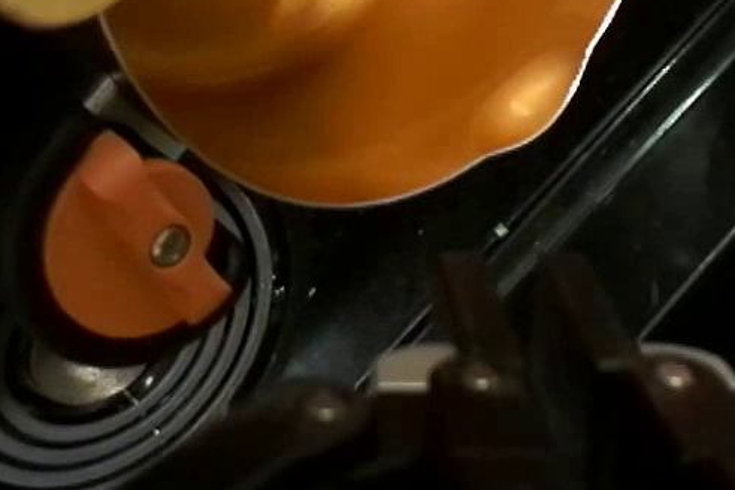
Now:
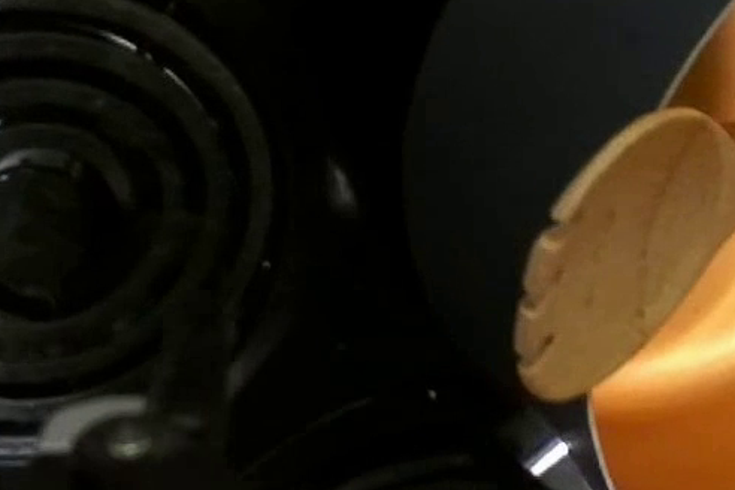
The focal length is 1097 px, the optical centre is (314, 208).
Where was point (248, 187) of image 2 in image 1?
out of view
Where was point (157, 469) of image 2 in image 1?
on the gripper
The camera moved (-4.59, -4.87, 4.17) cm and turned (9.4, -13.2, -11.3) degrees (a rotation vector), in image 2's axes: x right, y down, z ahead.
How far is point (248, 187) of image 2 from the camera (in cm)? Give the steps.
In image 1: out of view, so can't triangulate
Depth by eye ≈ 33.9 cm
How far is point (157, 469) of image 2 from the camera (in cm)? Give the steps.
In image 1: it moves with the camera, so can't triangulate
Depth by eye ≈ 11.0 cm
